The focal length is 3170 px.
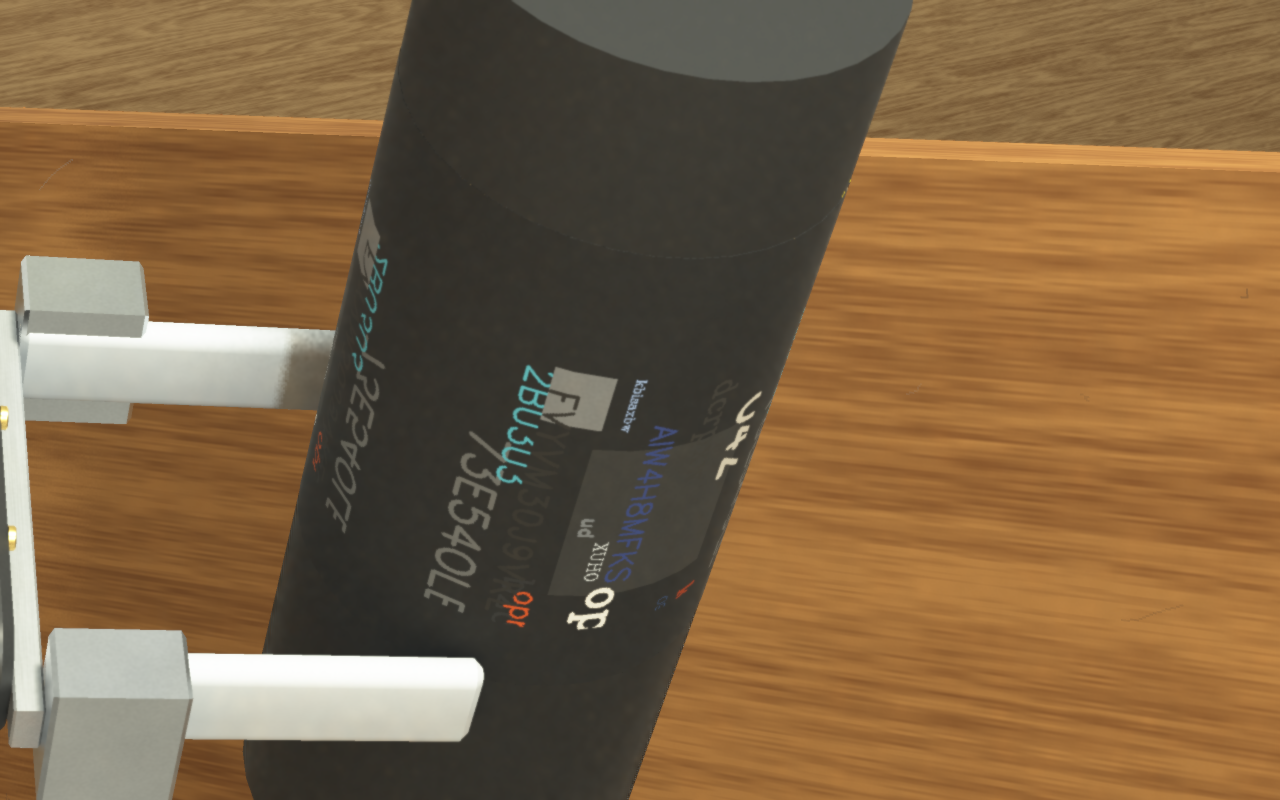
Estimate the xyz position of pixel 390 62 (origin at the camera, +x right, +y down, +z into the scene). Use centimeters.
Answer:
(-22.0, -29.7, 278.9)

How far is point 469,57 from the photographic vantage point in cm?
55.5

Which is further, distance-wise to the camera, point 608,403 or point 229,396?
point 229,396

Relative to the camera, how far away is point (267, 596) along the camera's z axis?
1.074m

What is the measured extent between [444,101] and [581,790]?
0.575 ft

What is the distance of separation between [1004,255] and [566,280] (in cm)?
31.5

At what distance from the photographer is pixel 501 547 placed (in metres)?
0.613

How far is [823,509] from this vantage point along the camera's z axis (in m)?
0.925

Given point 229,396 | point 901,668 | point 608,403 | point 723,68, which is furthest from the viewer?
point 901,668

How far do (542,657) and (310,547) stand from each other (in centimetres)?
5.5

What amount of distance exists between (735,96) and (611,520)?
0.104 m

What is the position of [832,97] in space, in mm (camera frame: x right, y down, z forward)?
(34, -53, 554)

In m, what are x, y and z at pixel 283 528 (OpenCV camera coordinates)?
(-0.119, 0.043, 1.060)

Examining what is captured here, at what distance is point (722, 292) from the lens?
1.887 feet

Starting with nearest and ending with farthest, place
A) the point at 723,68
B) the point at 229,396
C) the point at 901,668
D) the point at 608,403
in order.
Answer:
the point at 723,68
the point at 608,403
the point at 229,396
the point at 901,668

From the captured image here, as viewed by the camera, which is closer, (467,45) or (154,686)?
(467,45)

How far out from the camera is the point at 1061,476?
87.3 centimetres

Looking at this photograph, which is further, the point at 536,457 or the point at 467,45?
the point at 536,457

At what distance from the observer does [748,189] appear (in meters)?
0.558

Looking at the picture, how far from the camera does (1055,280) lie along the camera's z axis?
2.805 feet

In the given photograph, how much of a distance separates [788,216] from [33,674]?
0.170m

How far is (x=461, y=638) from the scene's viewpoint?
2.069 feet

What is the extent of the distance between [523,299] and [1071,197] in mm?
305
